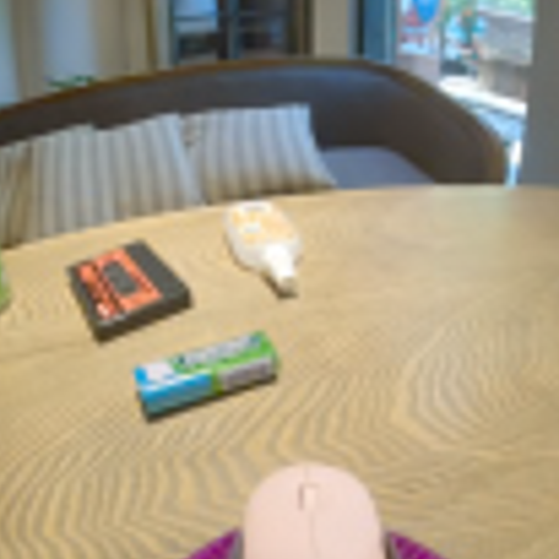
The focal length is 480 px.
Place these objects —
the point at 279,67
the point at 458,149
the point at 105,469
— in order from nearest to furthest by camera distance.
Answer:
the point at 105,469, the point at 458,149, the point at 279,67

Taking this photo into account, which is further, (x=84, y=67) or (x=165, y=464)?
(x=84, y=67)

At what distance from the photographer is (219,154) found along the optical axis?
44.77 inches

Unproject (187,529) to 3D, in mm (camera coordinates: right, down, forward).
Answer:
(-45, 115, 198)

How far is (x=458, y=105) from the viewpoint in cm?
111.2

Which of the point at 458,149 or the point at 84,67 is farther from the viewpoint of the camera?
the point at 84,67

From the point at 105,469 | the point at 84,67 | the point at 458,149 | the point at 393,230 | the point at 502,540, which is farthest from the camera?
the point at 84,67

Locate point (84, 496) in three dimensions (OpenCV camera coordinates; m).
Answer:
(-0.104, 0.108, 0.212)

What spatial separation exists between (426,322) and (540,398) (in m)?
0.102

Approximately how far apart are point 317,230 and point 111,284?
207mm

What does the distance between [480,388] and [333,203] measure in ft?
1.016

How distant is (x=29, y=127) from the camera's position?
129.8 cm

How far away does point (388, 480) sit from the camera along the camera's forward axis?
217mm

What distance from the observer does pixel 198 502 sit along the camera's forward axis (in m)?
0.211

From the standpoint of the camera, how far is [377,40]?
2.007 m

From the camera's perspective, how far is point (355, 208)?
0.519 m

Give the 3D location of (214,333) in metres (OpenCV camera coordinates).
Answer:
(-0.046, 0.037, 0.330)

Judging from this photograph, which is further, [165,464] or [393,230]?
[393,230]

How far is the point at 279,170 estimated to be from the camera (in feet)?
3.589

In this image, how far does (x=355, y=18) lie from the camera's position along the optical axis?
2.019 meters

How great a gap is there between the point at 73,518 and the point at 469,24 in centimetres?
189.1

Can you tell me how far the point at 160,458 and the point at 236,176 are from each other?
0.918 meters

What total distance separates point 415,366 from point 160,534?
0.186m
